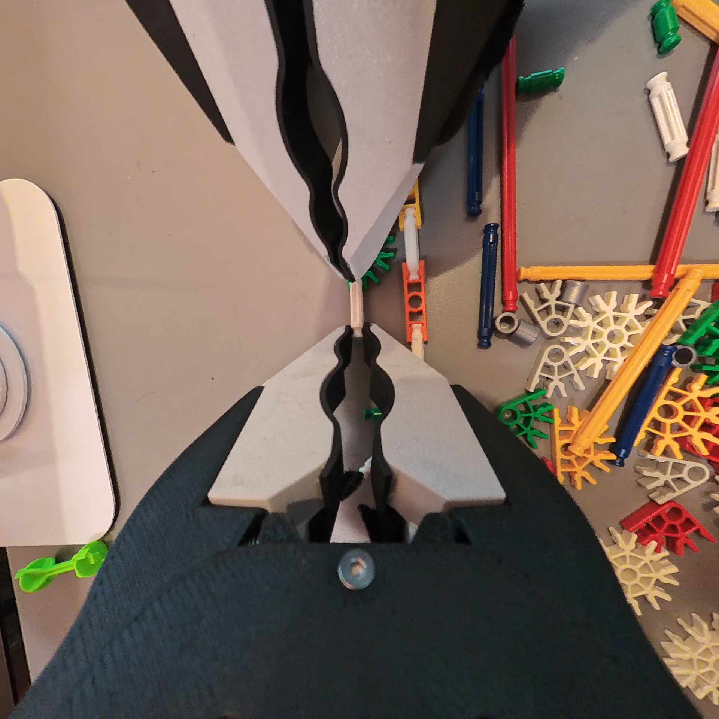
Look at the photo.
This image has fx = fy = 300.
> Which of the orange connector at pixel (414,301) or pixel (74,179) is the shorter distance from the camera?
the orange connector at pixel (414,301)
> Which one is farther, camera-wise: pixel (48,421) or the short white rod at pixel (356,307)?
pixel (48,421)
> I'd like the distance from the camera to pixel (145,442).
18.3 cm
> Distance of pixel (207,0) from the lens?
6.6 cm
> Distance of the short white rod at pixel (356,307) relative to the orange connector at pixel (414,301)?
2.9 cm
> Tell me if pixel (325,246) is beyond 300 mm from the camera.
no
